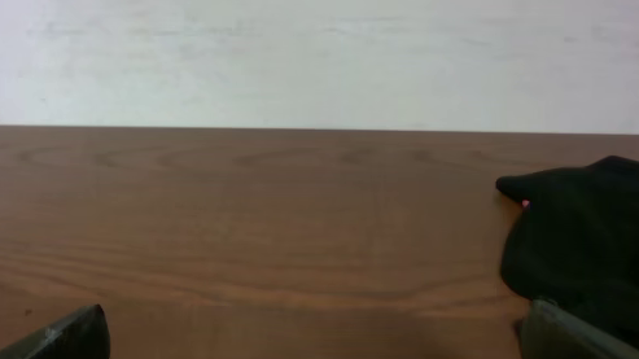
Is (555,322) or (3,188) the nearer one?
(555,322)

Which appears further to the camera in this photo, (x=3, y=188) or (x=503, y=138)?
(x=503, y=138)

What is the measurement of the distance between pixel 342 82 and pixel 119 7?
31.2 cm

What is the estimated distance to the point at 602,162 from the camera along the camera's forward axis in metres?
0.480

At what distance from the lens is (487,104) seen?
57.1 cm

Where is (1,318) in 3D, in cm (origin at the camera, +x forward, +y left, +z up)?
(31.6, 24.6, -10.7)

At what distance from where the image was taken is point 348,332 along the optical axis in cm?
30.5

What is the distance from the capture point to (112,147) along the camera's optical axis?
578 mm

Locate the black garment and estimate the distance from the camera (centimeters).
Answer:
[626,245], 35.2 centimeters

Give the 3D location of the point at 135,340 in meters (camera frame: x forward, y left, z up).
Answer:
(0.299, 0.134, -0.117)

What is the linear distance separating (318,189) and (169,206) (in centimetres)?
16.3

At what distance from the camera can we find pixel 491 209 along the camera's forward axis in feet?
1.437

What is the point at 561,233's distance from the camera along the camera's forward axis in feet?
1.211

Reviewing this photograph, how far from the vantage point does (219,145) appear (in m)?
0.574

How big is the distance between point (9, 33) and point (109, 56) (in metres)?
0.147

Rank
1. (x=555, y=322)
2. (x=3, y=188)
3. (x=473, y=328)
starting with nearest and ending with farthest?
(x=555, y=322)
(x=473, y=328)
(x=3, y=188)

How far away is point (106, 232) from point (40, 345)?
0.375 metres

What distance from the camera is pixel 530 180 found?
446 mm
